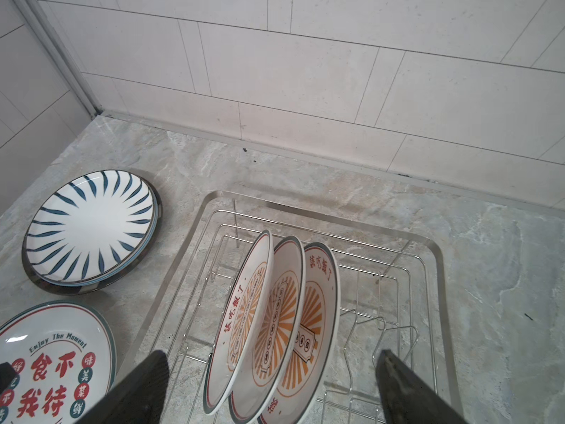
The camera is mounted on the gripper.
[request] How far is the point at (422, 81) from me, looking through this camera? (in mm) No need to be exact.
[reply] 393
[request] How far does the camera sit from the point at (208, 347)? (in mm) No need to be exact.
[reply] 322
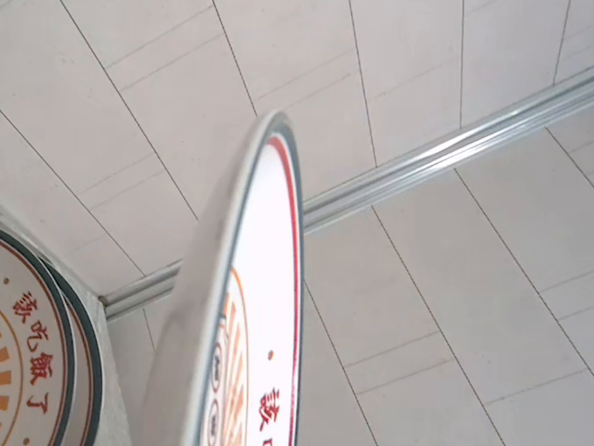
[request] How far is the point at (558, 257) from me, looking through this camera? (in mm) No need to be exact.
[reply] 891
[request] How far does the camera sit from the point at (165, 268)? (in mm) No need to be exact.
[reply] 902
